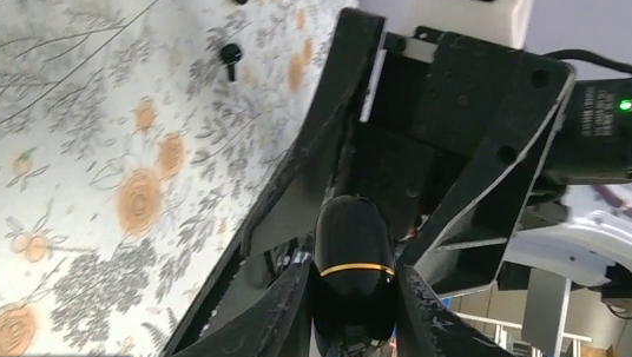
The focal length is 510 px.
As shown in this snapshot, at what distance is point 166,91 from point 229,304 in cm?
20.7

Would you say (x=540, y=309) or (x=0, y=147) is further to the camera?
(x=540, y=309)

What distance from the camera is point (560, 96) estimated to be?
0.192 meters

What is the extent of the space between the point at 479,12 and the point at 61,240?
237mm

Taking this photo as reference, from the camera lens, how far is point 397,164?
0.795ft

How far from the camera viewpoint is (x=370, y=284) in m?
0.127

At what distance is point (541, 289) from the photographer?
3.730 ft

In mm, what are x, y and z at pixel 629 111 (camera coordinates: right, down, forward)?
(162, -35, 250)

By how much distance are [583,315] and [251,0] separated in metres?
4.715

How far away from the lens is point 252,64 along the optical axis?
0.451 metres

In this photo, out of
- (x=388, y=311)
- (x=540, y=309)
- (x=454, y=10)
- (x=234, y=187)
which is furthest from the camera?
(x=540, y=309)

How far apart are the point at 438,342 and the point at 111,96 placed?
26.2cm

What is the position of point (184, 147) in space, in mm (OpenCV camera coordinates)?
(-92, -21, 369)

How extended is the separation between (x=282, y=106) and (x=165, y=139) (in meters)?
0.190

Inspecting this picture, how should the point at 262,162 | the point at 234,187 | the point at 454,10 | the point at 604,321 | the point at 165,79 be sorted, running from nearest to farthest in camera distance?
1. the point at 454,10
2. the point at 165,79
3. the point at 234,187
4. the point at 262,162
5. the point at 604,321

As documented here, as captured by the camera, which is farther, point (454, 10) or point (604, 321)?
point (604, 321)

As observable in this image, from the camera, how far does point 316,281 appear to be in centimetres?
13.1

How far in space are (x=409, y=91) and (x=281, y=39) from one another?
27.6 centimetres

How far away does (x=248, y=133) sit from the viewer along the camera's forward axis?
17.95 inches

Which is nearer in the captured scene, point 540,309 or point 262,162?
point 262,162

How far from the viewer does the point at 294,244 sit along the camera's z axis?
1.804 feet

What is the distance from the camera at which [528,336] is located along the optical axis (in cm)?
114.2

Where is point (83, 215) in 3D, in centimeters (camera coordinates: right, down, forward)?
(-12.6, 2.0, 28.5)
